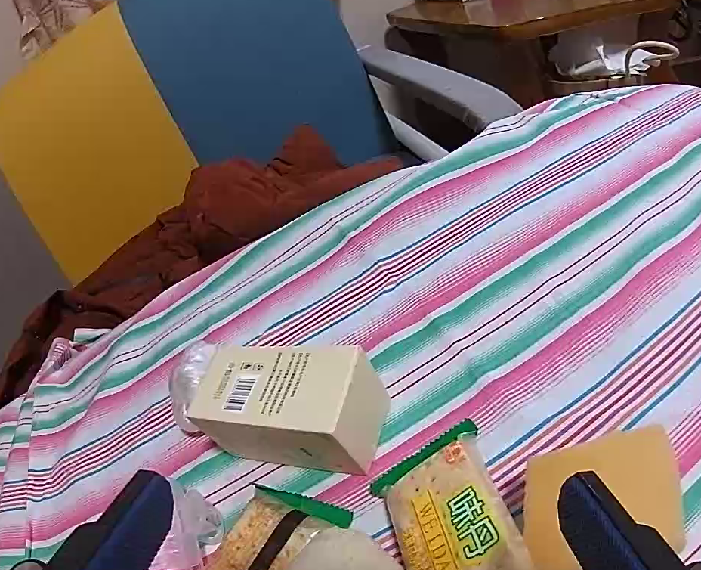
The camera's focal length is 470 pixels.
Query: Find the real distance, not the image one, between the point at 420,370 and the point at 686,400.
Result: 0.154 meters.
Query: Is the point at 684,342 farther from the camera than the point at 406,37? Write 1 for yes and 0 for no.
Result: 0
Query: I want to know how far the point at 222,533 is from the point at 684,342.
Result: 0.284 meters.
